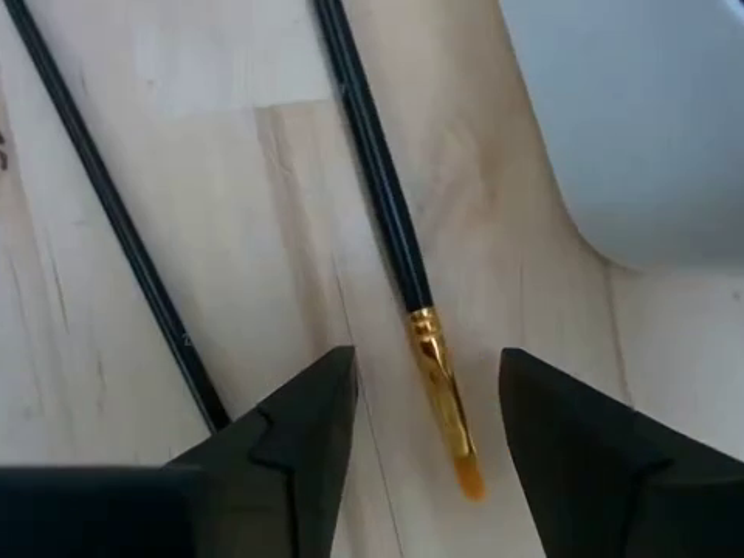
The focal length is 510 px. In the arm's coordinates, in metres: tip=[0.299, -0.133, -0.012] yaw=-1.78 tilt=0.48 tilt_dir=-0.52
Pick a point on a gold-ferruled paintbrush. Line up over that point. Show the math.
Gold-ferruled paintbrush: at (403, 272)
Where the gripper would land: (428, 367)
Gap right in the image ≈ -0.005 m
Gap up in the image ≈ 0.020 m
Image right, in the arm's axes = (cos(yaw), sin(yaw)) = (cos(-1.78), sin(-1.78)) = (-0.208, -0.978)
Image up, in the arm's axes = (-sin(yaw), cos(yaw)) = (0.978, -0.208)
Move = gap right × image right + gap up × image up = -0.005 × (-0.208, -0.978) + 0.020 × (0.978, -0.208) = (0.021, 0.001) m
Target = tip + move = (0.299, -0.133) + (0.021, 0.001) = (0.320, -0.132) m
Distance to move = √(0.021² + 0.001²) = 0.021 m
Lined up already (within 0.02 m)? 0.021 ≥ 0.02, so no
